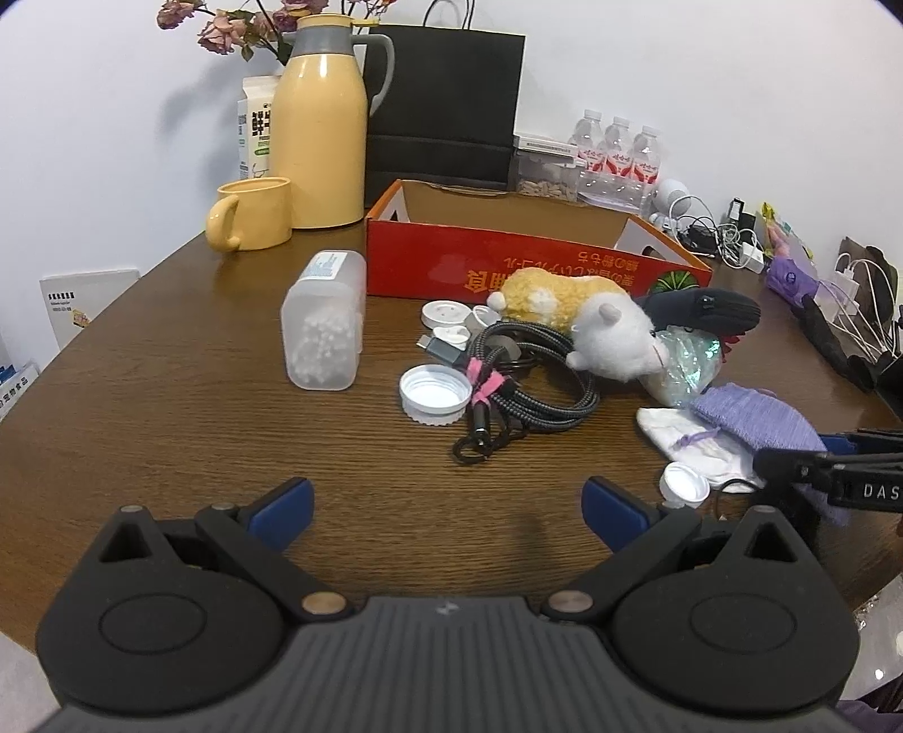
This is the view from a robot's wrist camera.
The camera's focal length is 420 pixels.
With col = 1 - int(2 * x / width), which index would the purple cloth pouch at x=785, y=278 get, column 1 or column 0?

Column 0.

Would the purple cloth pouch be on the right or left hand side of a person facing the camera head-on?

Left.

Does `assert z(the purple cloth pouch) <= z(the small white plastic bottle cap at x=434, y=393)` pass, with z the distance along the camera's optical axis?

No.

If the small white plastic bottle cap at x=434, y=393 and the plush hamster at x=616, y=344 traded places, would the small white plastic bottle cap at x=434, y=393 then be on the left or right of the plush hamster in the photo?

Right.

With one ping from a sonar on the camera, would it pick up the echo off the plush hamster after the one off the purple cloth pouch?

No.

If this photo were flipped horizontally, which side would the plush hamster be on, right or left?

Left.

